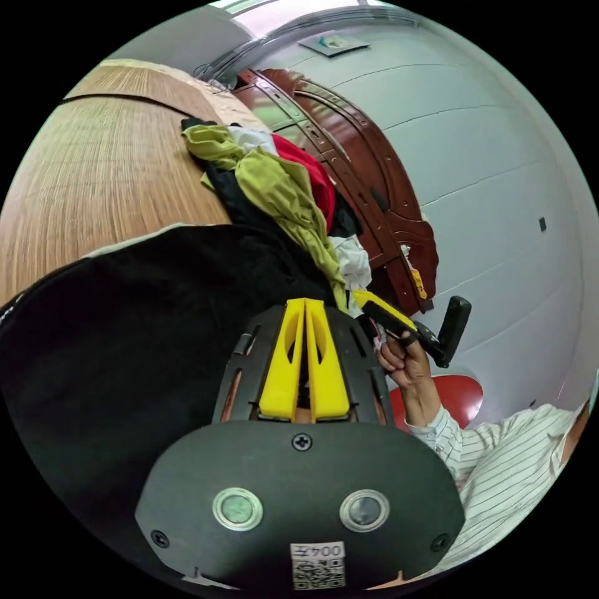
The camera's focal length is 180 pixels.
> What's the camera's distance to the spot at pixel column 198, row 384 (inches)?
6 inches
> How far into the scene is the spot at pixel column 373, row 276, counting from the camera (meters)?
1.07 meters
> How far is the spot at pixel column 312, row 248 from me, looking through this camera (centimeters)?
44 centimeters
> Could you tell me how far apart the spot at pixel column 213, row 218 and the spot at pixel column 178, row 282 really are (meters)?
0.18 meters
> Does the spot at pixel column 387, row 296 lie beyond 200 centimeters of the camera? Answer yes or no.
no
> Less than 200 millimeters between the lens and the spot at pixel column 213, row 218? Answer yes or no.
no
